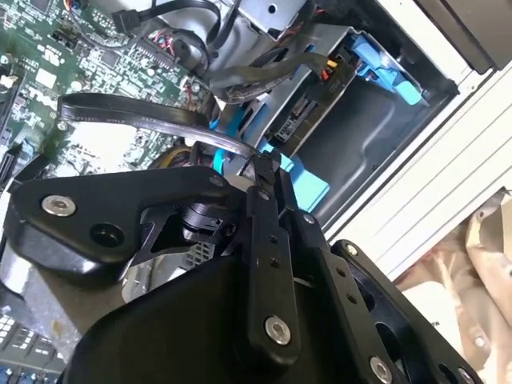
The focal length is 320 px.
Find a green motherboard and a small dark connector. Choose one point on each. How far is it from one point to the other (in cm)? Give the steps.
Green motherboard: pixel (52, 63), depth: about 26.3 cm
Small dark connector: pixel (126, 20), depth: about 23.1 cm
Offset across the image: about 7.8 cm
Depth offset = 26.3 - 23.1 = 3.2 cm
Distance = sqrt(offset across the image^2 + depth offset^2) = sqrt(7.8^2 + 3.2^2) = 8.4 cm
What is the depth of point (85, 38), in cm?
25.7
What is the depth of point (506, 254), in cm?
67.6
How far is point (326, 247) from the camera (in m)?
0.11
